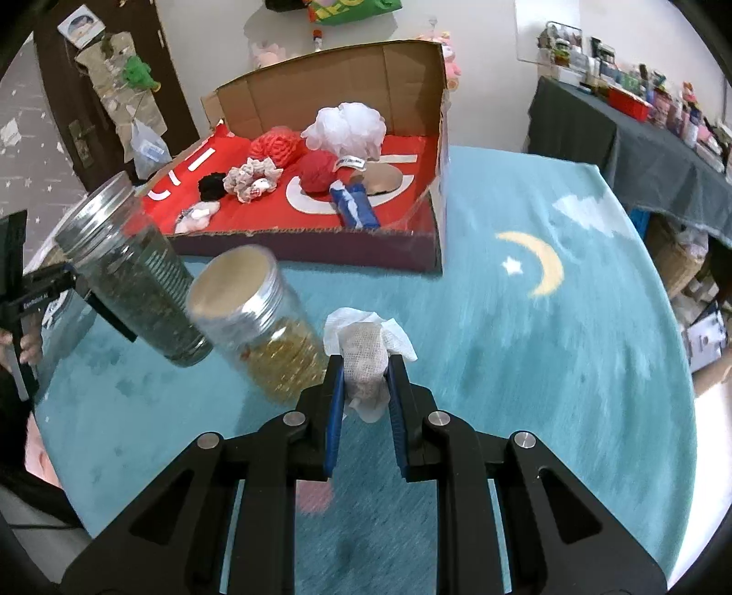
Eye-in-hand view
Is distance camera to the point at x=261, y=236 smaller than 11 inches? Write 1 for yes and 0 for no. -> 1
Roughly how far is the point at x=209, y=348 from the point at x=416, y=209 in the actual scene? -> 6.3 inches.
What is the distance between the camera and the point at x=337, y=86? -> 12.0 inches.
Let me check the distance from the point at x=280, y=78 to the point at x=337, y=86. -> 3.5 inches.
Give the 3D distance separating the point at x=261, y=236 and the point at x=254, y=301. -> 4.1 inches.
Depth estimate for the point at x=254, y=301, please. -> 3.5 inches.
